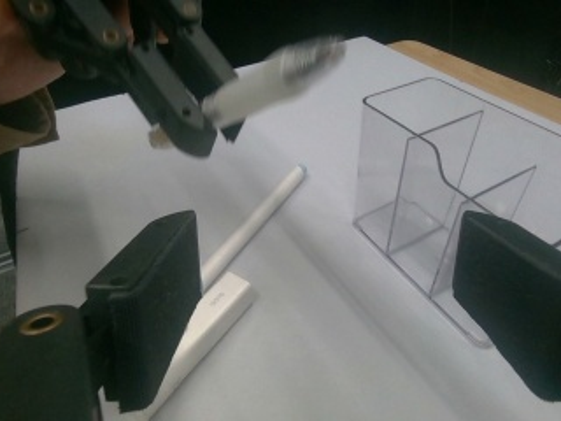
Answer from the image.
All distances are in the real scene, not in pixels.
**Measure the spot at (286,348) to the spot at (146,332), straight line.**
167 mm

**Estimate the true distance between the spot at (42,200) and the spot at (383,20).**
1169 mm

**Range to the spot at (383,20)?**
1189 mm

**How far back from the lens is the spot at (286,348)?**
220 mm

**Distance of the spot at (92,241) relative to the spot at (232,281)?**
129 mm

